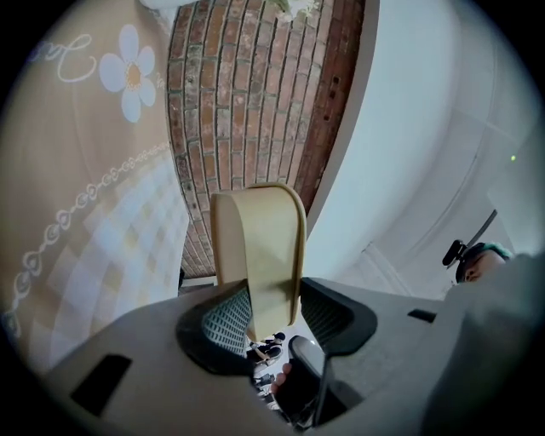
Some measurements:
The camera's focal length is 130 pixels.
Query: What's the distance between point (188, 155) and point (324, 152) (cm)? Round it. Tell me briefly.
Result: The distance of point (188, 155) from point (324, 152) is about 66cm.
Query: What's the distance between point (338, 209) and point (296, 235) (cm)? Round it. Tell me briefly.
Result: The distance of point (338, 209) from point (296, 235) is about 81cm.
Query: What's the distance between point (382, 253) and point (324, 159) (cm)? Round it. Tell me briefly.
Result: The distance of point (382, 253) from point (324, 159) is about 212cm.
Query: What's the camera depth reading for point (324, 159) (cm)? Round it. Tell me briefly.
Result: Point (324, 159) is at a depth of 67cm.
